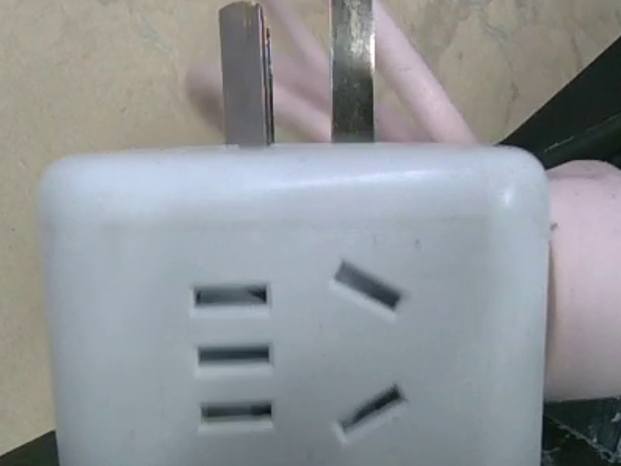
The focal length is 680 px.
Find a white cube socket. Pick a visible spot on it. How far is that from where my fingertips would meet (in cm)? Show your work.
Where the fingertips would meet: pixel (322, 371), depth ~ 14.8 cm
White cube socket: pixel (295, 284), depth ~ 7.0 cm
Ahead = object depth - fingertip depth = 7.0 - 14.8 = -7.8 cm
Right of the fingertips ~ 0.1 cm
Down from the fingertips ~ -2.2 cm
Straight-line distance = sqrt(ahead**2 + right**2 + down**2) = sqrt((-7.8)**2 + 0.1**2 + (-2.2)**2) = 8.1 cm
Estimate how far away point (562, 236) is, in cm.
8.6
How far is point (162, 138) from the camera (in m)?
0.279
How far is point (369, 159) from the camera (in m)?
0.073
